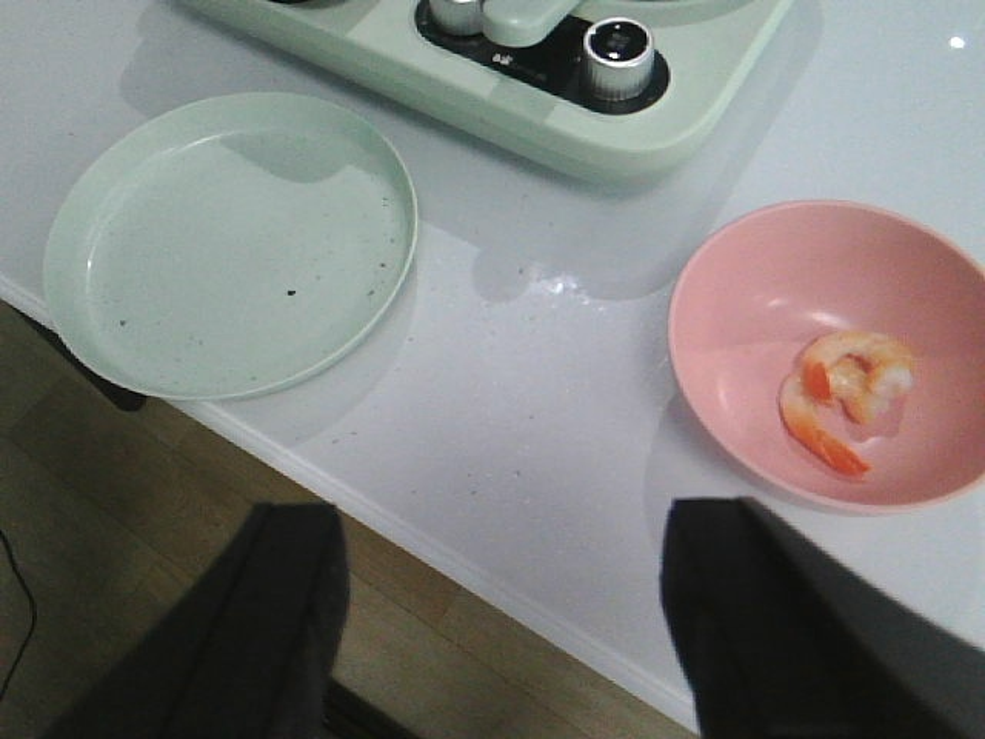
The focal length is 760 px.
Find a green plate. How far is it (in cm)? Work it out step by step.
Location: (231, 247)
Endpoints: (46, 246), (413, 246)
Apparent span = 413 - 46 = 367 px
Actual span ≈ 18.2 cm
Depth = focal length · actual span / apparent span = 760 · 18.2 / 367 = 37.7 cm
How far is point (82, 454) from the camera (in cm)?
122.9
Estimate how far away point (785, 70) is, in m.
0.440
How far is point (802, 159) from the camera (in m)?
0.411
